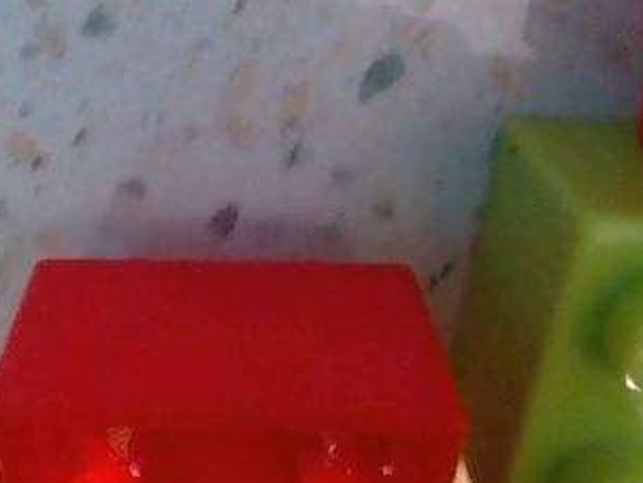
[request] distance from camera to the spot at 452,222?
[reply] 78 mm, roughly.
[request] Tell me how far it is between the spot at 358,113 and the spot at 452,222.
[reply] Estimated: 14 mm.
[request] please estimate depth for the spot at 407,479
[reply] 58 mm, roughly.
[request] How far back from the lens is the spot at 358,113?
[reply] Roughly 71 mm.
